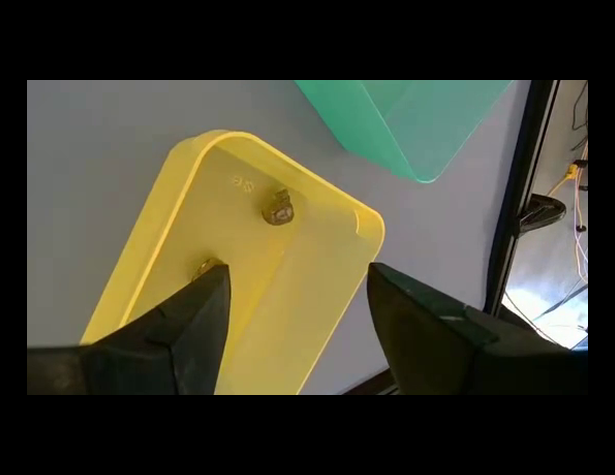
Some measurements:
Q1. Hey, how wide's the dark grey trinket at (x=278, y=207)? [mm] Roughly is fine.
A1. ~21 mm

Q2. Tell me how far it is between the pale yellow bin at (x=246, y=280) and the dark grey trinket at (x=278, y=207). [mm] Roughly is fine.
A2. ~60 mm

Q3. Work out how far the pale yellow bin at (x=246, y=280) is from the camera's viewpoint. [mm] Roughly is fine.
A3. ~244 mm

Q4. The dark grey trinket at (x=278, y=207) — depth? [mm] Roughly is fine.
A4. ~221 mm

